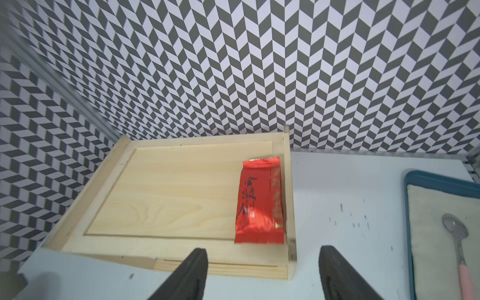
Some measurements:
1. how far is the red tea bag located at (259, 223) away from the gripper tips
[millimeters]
91
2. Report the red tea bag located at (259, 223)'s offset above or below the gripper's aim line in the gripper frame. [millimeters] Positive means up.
-56
